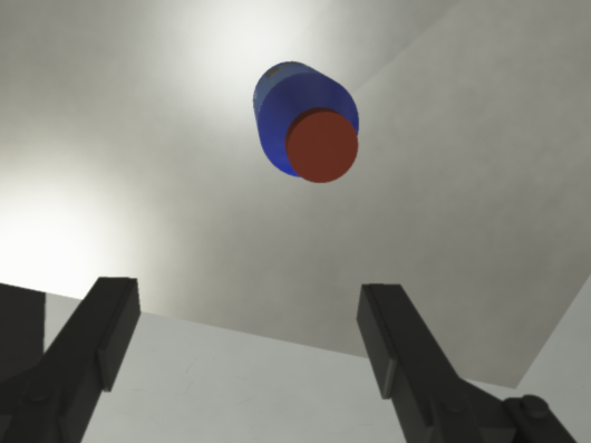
Distance of the bottle at column 312, row 131 from the lens (centimeters)? No need to be exact. Return JSON.
=> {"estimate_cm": 20}
The surface at column 132, row 87: how do the jaws need to move on all three axes to get there (centimeters)? No need to be exact. Return JSON. Count left and up and forward as positive.
=> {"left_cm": 8, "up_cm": 3, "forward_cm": 23}
How far in front of the tool tip does the surface at column 578, row 275 sit along the gripper's axis, ignoring sideways offset (centimeters)? No need to be exact. Return JSON.
=> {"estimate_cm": 24}
Which direction and how far sideways to align the fingertips with the surface at column 79, row 251 (centimeters)? No need to be exact. Return JSON. Count left as positive.
=> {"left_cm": 14}
Relative to my gripper, is the bottle at column 312, row 131 on the left or the right? Return JSON.
=> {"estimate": "right"}
